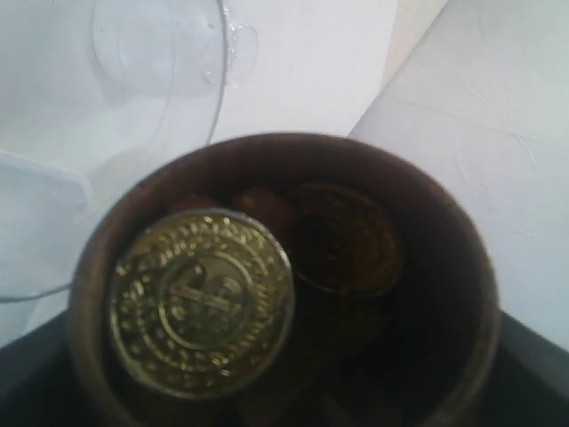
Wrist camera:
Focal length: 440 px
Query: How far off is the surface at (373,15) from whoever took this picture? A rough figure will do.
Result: 0.70 m
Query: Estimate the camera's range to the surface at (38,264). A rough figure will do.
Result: 0.29 m
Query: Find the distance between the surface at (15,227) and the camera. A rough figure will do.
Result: 0.26 m
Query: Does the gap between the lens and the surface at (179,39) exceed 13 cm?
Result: yes
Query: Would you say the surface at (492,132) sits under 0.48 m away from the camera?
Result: no
